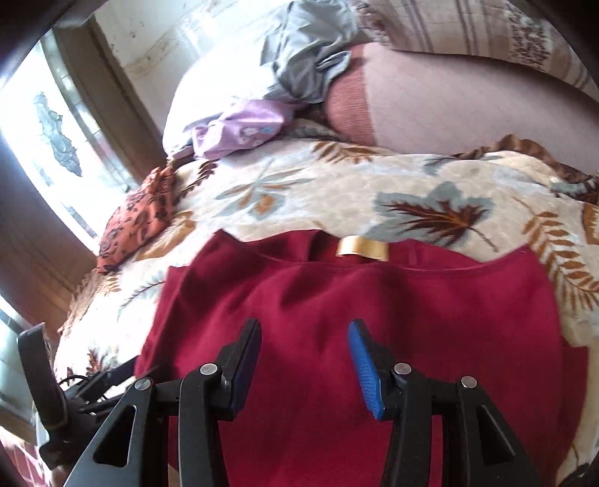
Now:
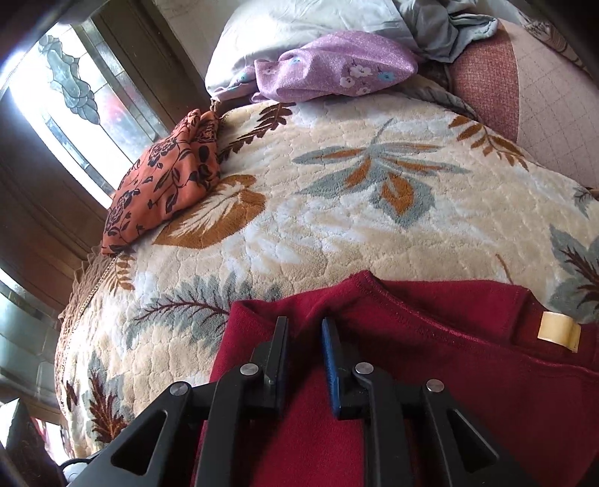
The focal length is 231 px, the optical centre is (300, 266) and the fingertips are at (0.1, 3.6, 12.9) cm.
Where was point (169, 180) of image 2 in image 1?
[142, 219]
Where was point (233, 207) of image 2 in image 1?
[180, 230]
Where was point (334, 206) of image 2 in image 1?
[229, 219]
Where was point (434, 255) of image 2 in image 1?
[270, 229]
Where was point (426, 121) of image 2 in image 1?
[295, 154]
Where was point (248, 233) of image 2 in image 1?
[186, 241]
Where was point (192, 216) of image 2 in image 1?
[157, 240]
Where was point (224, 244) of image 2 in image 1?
[174, 250]
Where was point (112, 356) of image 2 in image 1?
[106, 332]
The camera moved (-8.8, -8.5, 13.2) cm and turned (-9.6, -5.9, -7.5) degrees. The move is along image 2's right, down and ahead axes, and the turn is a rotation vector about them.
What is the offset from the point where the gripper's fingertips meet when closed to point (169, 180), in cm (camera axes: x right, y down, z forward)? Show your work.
In image 1: (142, 219)
Lens distortion: too large to triangulate
Estimated depth ~ 25.4 cm
Right of the camera ~ -17.4 cm
Down from the camera ~ -11.4 cm
From the fingertips = (right, down, depth) - fingertips = (-17.4, -11.4, 25.4) - (0.1, 3.6, 12.9) = (-17.5, -15.0, 12.5) cm
Would closing now pinch that exact spot? no
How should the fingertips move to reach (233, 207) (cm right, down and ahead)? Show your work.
In image 1: (180, 230)
Lens distortion: too large to triangulate
Estimated depth ~ 23.0 cm
Right of the camera ~ -7.1 cm
Down from the camera ~ -6.2 cm
From the fingertips = (right, down, depth) - fingertips = (-7.1, -6.2, 23.0) - (0.1, 3.6, 12.9) = (-7.2, -9.8, 10.1) cm
Would closing now pinch that exact spot? no
